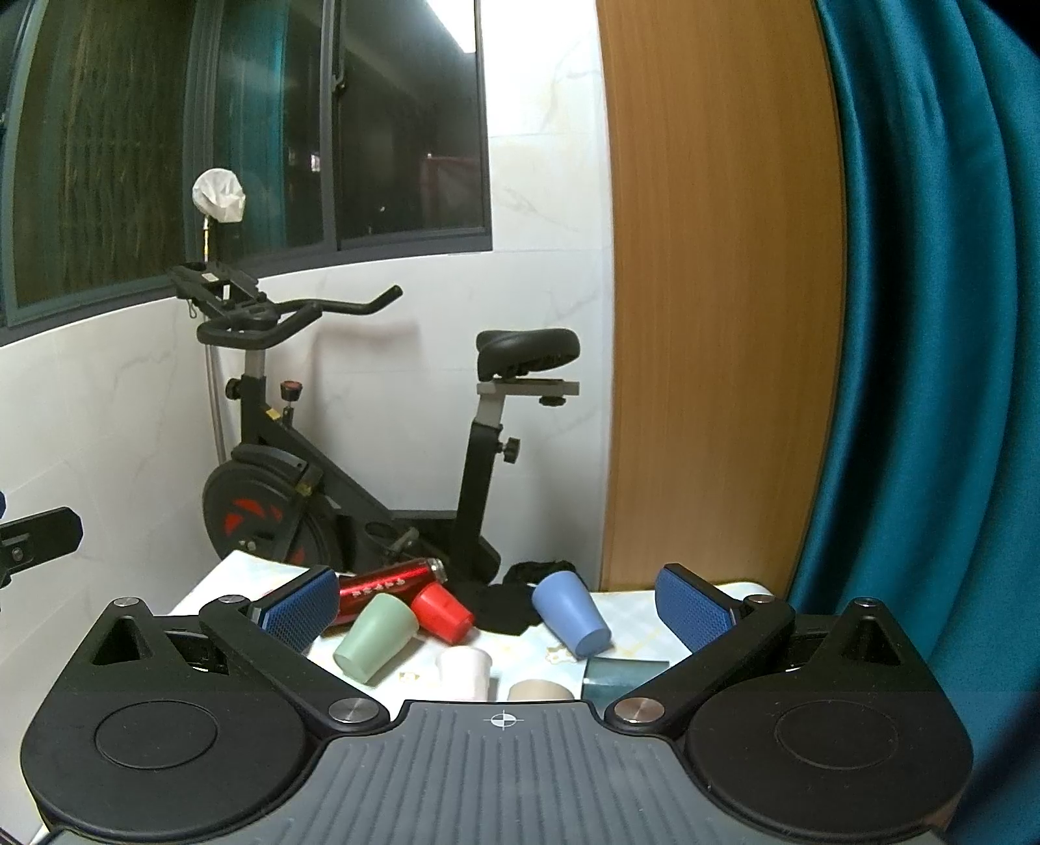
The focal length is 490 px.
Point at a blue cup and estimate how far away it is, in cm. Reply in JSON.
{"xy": [572, 615], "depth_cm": 57.0}
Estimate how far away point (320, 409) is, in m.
1.335
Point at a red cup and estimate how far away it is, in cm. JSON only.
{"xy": [442, 610], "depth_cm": 58.1}
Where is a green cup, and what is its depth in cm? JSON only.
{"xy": [376, 639], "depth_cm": 53.0}
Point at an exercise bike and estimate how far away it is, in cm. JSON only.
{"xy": [338, 481], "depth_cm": 109.1}
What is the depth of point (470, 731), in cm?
5.4
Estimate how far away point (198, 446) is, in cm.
123.5
